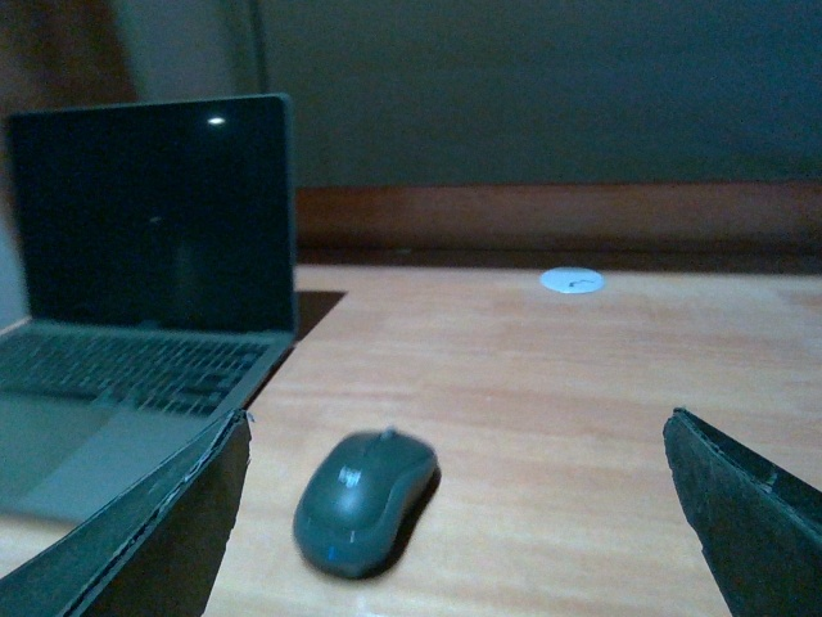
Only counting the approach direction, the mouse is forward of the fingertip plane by 9.3 cm.
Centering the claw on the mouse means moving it 3.0 cm to the left and 13.2 cm down.
